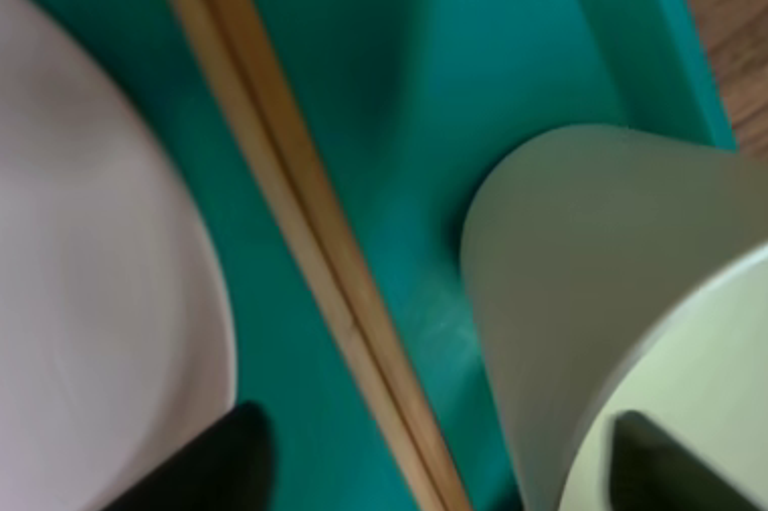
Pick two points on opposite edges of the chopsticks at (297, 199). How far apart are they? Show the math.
True size ≈ 1.4 cm
Edges: (272, 211), (331, 186)
Size in pixels = √((331 − 272)² + (211 − 186)²) = 64 px
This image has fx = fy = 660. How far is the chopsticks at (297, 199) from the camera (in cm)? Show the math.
Distance = focal length × true size / size in pixels = 660 × 1.4 / 64 = 14.4 cm
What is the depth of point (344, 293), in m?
0.156
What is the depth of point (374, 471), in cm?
18.0
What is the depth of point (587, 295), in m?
0.090
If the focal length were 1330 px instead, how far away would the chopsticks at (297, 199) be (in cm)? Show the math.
Distance = focal length × true size / size in pixels = 1330 × 1.4 / 64 = 29.1 cm
